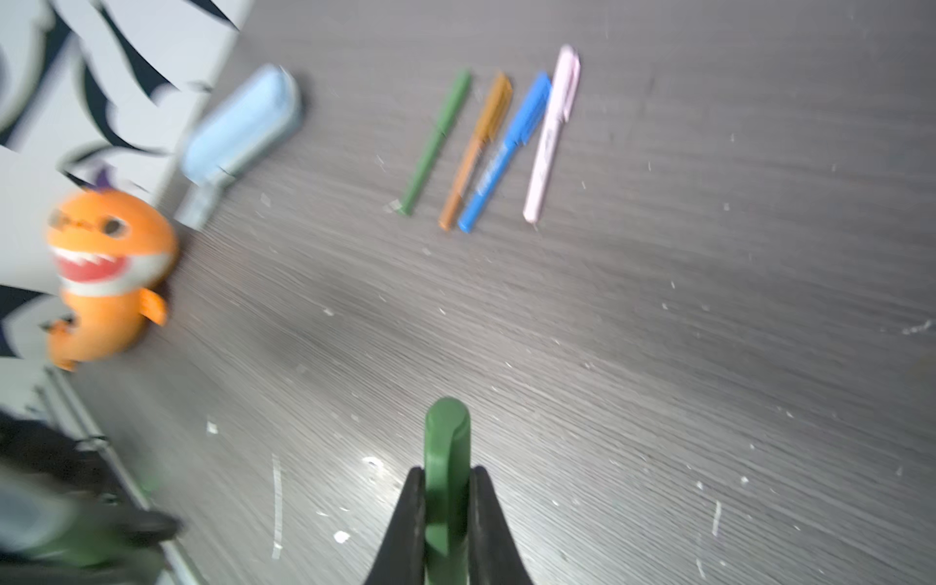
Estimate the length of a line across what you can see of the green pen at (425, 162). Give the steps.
Real span ≈ 14.6 cm
Opposite edges: (402, 213), (469, 70)
Span in pixels = √((469 − 402)² + (213 − 70)²) = 158 px
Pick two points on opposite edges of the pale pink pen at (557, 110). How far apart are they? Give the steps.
Real span ≈ 14.3 cm
Opposite edges: (533, 223), (572, 48)
Span in pixels = √((572 − 533)² + (223 − 48)²) = 179 px
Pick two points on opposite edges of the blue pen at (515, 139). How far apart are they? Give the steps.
Real span ≈ 13.8 cm
Opposite edges: (465, 231), (549, 79)
Span in pixels = √((549 − 465)² + (231 − 79)²) = 174 px
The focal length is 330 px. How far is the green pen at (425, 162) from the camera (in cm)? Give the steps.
Distance = focal length × real span / span in pixels = 330 × 14.6 / 158 = 30.5 cm
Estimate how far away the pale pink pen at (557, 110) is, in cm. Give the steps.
Distance = focal length × real span / span in pixels = 330 × 14.3 / 179 = 26.4 cm
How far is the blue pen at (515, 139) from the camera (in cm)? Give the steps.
Distance = focal length × real span / span in pixels = 330 × 13.8 / 174 = 26.2 cm
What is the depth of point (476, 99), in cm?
31.2
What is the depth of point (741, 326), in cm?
19.5
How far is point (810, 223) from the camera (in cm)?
19.3
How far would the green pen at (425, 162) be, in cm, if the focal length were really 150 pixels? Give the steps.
Distance = focal length × real span / span in pixels = 150 × 14.6 / 158 = 13.9 cm
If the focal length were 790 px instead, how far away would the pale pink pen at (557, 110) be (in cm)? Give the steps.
Distance = focal length × real span / span in pixels = 790 × 14.3 / 179 = 63.1 cm
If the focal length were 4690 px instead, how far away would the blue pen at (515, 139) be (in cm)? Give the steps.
Distance = focal length × real span / span in pixels = 4690 × 13.8 / 174 = 372.0 cm
